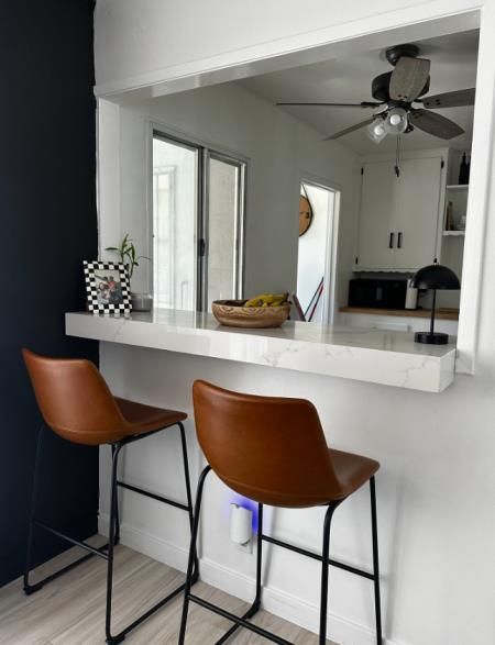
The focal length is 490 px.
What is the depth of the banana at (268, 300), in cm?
187.2
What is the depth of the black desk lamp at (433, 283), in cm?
147.2
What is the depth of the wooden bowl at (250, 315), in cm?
177.1
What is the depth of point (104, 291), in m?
2.17
